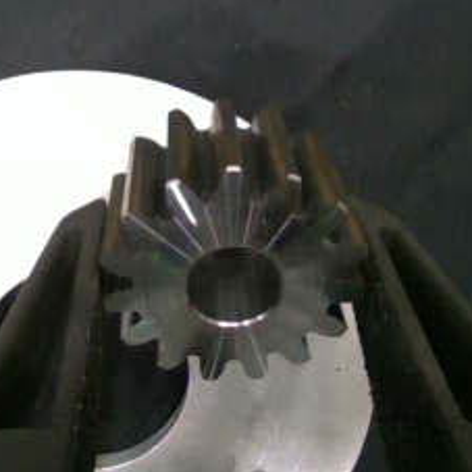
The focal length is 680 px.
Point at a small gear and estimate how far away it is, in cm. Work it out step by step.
Location: (238, 263)
Opposite edges: (212, 376), (254, 122)
Size in the image = sqrt((254 - 212)^2 + (376 - 122)^2) = 257 px
Physical size: about 4.2 cm
Distance = focal length * physical size / size in the image = 680 * 4.2 / 257 = 11.1 cm
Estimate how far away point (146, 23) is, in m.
0.15
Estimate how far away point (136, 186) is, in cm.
10.3
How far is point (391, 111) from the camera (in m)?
0.15
